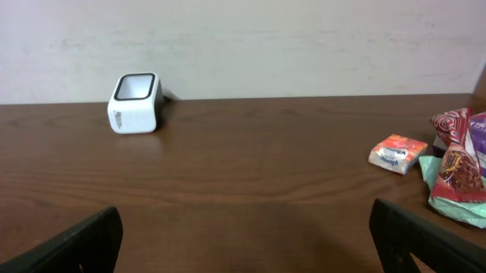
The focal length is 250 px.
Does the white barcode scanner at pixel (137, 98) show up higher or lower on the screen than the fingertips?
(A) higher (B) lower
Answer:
A
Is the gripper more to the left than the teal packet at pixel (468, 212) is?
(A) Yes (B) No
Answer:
A
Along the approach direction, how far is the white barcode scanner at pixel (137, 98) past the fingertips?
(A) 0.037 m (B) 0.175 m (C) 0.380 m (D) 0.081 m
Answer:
C
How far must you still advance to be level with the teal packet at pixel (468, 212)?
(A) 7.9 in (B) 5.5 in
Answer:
B
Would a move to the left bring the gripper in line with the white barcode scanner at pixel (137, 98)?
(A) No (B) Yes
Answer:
B
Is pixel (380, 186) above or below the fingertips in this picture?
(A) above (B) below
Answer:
A
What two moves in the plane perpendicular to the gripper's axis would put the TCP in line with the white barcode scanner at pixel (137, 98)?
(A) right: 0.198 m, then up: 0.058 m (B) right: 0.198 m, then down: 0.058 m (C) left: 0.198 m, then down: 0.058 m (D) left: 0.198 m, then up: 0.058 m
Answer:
C
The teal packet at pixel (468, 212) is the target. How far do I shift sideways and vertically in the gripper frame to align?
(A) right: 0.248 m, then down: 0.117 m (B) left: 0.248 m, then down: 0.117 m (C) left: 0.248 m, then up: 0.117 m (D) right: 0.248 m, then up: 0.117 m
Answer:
A
